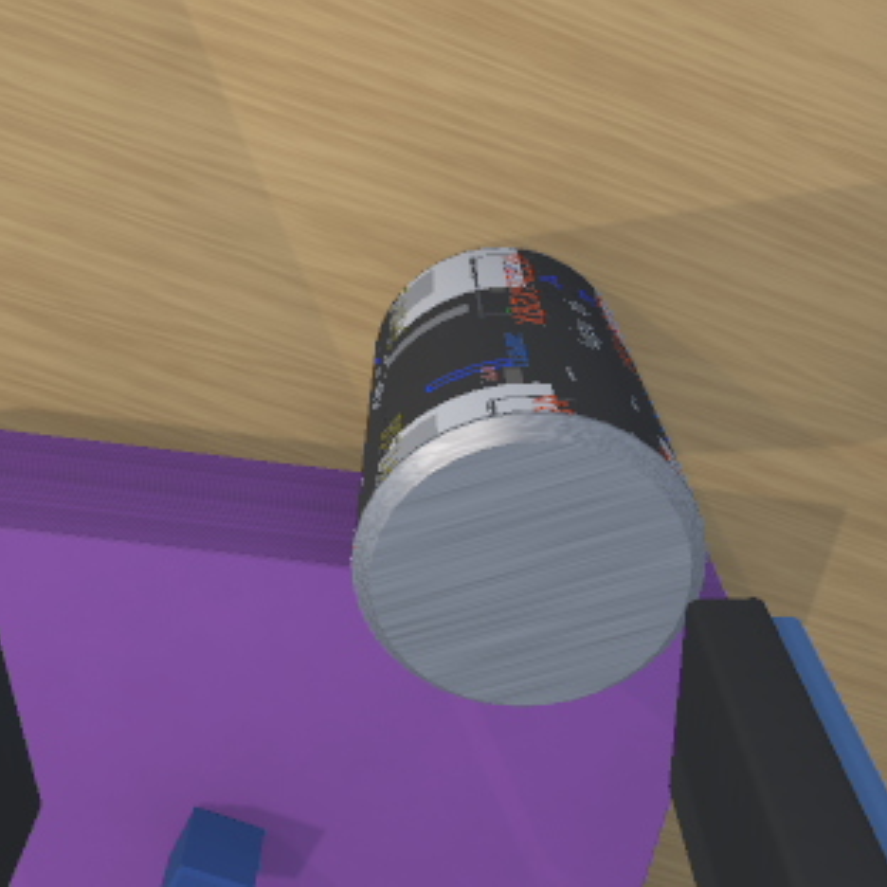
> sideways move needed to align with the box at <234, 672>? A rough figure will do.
0.05 meters to the left
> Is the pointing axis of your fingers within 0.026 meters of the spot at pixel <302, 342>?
No
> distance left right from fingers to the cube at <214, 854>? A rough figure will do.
0.05 meters to the left
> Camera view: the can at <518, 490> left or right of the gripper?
Right
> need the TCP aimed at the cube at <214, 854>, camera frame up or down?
Down
